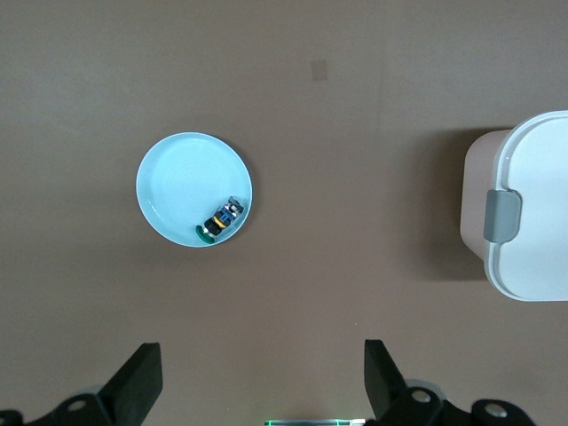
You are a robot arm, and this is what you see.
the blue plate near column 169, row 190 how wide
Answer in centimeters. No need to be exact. 19 cm
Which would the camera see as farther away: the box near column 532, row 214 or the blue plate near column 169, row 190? the blue plate
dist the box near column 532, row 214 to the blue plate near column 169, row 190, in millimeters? 513 mm
